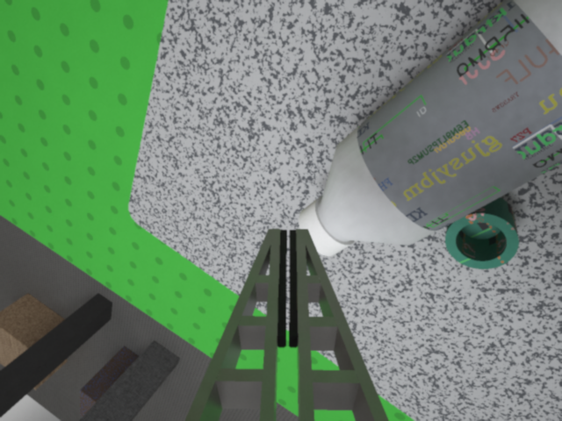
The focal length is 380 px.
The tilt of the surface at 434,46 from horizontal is 0°.
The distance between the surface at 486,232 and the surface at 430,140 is 89 millimetres.
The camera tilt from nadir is 38°.
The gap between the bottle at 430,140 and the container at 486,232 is 6 millimetres.
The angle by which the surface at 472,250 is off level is 89°.
